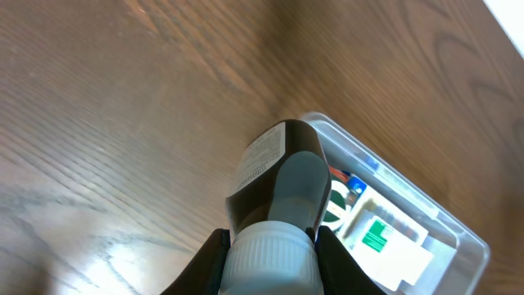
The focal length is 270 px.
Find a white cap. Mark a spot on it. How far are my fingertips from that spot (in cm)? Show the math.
Where the fingertips would meet: at (261, 242), depth ≈ 9.5 cm
White cap: at (272, 266), depth ≈ 6.8 cm
Ahead = object depth − fingertip depth = 6.8 − 9.5 = -2.7 cm
Right of the fingertips ≈ 0.3 cm
Down from the fingertips ≈ -0.3 cm
Total distance = √(ahead² + right² + down²) = √((-2.7)² + 0.3² + (-0.3)²) = 2.7 cm
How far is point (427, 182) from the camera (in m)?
0.415
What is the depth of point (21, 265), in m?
0.260
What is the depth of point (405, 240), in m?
0.334
